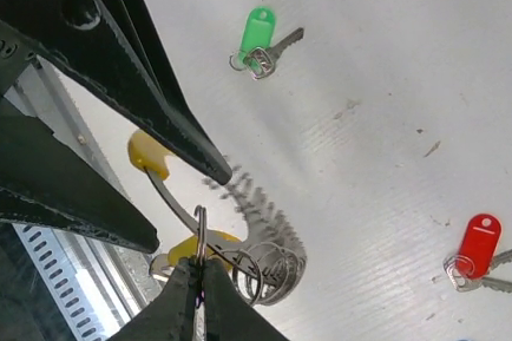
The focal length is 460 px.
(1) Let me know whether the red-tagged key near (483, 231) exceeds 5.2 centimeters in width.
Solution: No.
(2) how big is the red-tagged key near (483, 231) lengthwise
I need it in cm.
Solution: 4.8 centimeters.
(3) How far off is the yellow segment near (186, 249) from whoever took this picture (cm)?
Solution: 15.3 centimeters.
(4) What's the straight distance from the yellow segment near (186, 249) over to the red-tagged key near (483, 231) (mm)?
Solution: 276 millimeters.
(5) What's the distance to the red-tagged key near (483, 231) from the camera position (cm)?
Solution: 33.3 centimeters.
